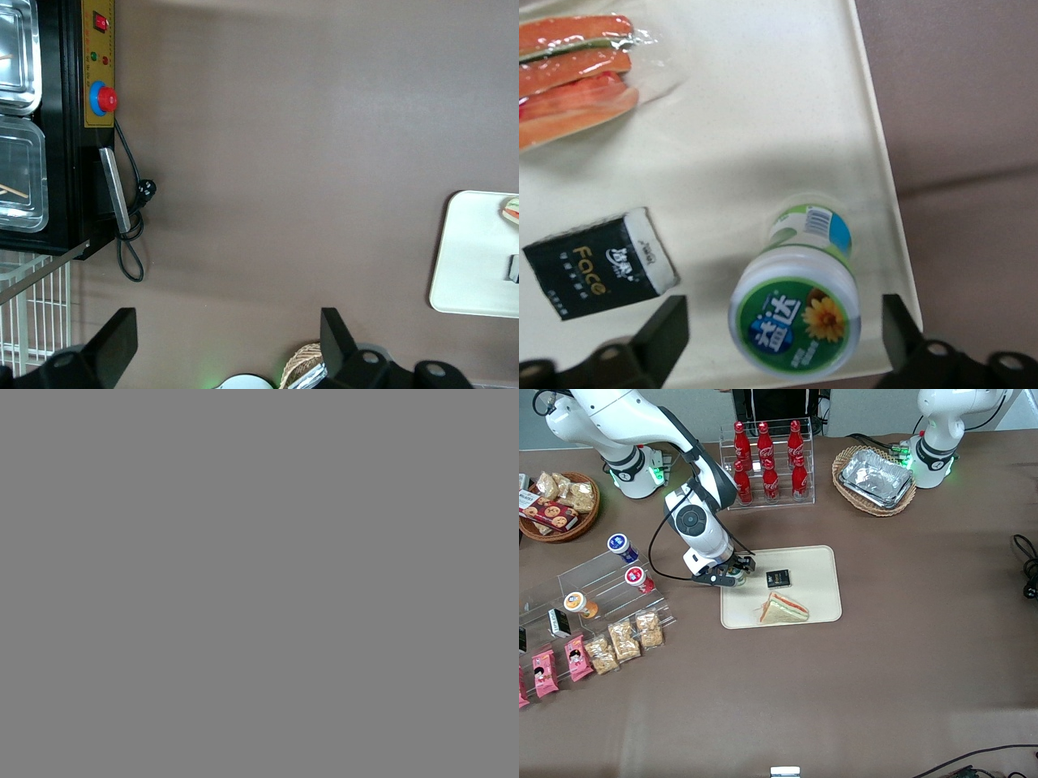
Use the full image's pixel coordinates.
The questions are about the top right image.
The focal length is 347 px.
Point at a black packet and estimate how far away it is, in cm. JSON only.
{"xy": [600, 275], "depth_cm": 20.4}
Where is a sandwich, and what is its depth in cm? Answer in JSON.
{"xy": [574, 77], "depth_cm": 16.4}
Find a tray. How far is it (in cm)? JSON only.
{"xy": [771, 145], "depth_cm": 20.3}
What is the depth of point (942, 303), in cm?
22.1
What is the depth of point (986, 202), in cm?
20.3
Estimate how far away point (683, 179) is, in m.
0.213
